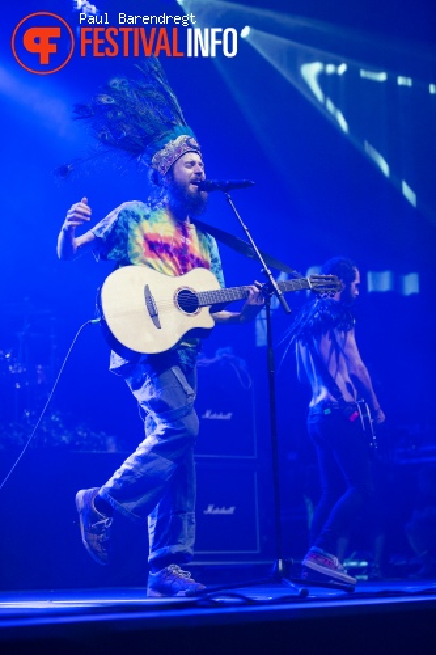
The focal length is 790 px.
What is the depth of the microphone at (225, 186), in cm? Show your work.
Opposite edges: (197, 185), (254, 185)
Physical size parallel to the image plane ≈ 27.2 cm
Size in the image = 254 - 197 = 57 px
Distance from the camera = focal length · physical size / size in the image = 790 · 27.2 / 57 = 377.0 cm
